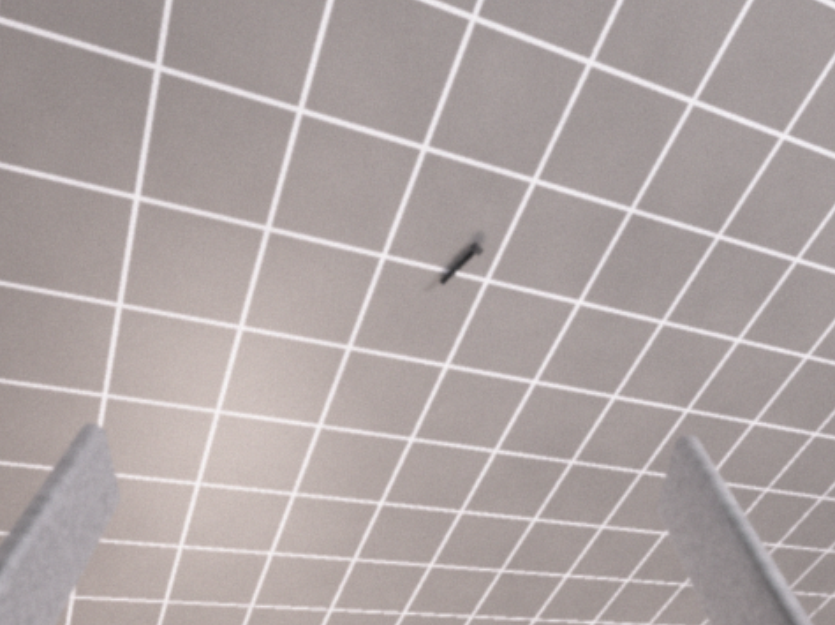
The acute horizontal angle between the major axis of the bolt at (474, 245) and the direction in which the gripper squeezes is 47 deg.
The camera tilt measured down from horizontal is 54 deg.
